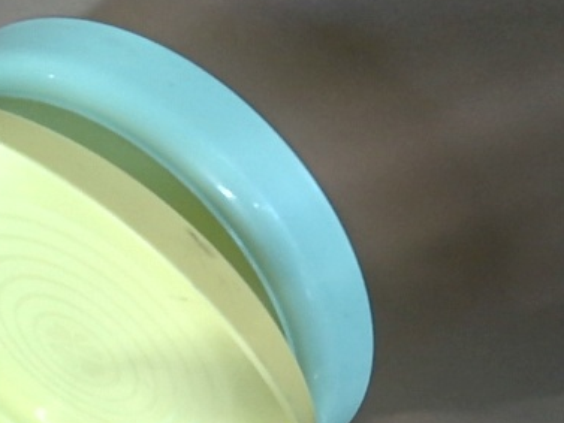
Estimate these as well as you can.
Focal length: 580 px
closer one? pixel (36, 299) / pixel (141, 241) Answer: pixel (141, 241)
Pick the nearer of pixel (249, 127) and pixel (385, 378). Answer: pixel (249, 127)
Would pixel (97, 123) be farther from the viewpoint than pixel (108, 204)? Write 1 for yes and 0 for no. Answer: 1
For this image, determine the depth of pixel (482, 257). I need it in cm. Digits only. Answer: 15.1
